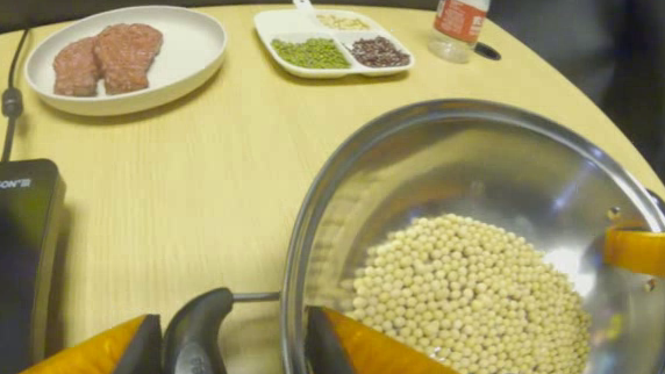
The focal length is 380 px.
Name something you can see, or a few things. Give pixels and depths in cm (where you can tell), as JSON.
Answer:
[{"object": "cable", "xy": [12, 94]}, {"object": "steel pot", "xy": [467, 175], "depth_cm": 24.9}]

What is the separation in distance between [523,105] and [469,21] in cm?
13.3

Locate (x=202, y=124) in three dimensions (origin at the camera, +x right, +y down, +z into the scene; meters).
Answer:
(-0.107, -0.059, 0.291)

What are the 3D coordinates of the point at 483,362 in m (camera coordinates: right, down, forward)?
(0.097, 0.115, 0.185)

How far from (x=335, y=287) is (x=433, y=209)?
96 mm

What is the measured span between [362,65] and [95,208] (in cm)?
29.2

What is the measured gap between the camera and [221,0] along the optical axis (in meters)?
0.47

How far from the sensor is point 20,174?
15.8 cm

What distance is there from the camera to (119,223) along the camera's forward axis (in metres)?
0.21

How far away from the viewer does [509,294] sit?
0.22 meters

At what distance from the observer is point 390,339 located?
12.7 centimetres

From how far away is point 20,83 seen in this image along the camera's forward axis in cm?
28.4

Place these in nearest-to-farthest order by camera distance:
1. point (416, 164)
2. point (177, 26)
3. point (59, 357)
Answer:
1. point (59, 357)
2. point (416, 164)
3. point (177, 26)

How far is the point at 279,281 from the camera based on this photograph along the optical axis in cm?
21.5

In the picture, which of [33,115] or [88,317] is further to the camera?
[33,115]

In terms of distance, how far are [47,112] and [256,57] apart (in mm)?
232

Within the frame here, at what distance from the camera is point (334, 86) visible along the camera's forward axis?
0.36 metres

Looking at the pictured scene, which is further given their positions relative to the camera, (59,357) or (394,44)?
(394,44)
